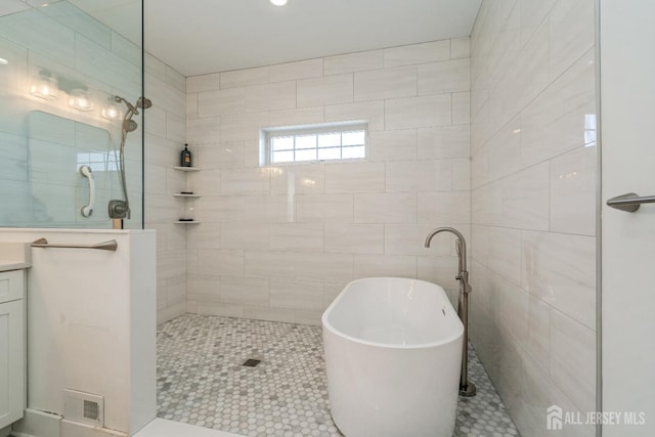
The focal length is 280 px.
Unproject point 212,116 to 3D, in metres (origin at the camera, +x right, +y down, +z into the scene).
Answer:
(-1.30, -1.15, 3.13)

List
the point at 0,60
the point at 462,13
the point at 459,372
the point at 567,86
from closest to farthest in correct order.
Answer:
the point at 567,86 → the point at 459,372 → the point at 0,60 → the point at 462,13

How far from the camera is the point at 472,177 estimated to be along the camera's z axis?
244 cm

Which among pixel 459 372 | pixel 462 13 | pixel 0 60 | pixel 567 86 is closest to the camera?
pixel 567 86

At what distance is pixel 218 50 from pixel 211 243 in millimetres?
1979

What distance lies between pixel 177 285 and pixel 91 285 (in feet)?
6.05

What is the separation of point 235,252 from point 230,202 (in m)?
0.56

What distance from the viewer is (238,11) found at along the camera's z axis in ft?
7.22

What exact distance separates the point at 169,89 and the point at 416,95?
2580 millimetres

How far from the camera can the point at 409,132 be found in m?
2.62

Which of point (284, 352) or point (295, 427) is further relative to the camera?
point (284, 352)

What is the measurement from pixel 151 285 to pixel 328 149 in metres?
2.06

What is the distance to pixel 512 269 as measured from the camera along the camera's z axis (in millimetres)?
1522

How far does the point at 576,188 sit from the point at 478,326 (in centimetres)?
159

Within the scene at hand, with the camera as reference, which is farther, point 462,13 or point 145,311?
point 462,13

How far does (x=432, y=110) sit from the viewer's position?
256cm

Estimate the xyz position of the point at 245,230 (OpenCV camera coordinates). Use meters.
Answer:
(-0.90, 0.13, 3.03)

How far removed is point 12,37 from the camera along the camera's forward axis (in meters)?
1.49

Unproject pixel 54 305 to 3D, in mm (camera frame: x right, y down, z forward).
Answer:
(-1369, 437, 1394)

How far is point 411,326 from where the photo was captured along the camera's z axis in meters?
2.27

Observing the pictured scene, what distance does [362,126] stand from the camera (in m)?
2.84

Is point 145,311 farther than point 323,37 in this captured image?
No

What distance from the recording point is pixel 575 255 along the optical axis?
97 centimetres
